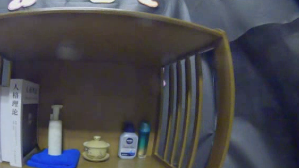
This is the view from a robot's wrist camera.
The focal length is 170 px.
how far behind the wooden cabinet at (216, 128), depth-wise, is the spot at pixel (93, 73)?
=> Approx. 23.7 centimetres.
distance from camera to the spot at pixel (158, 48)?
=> Approx. 42.3 centimetres.
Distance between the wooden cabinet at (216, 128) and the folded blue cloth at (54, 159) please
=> Approx. 40.4 centimetres.
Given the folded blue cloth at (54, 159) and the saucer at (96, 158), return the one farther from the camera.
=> The saucer.
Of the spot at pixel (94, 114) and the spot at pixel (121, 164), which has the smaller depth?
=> The spot at pixel (121, 164).
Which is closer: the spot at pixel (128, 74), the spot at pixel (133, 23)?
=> The spot at pixel (133, 23).
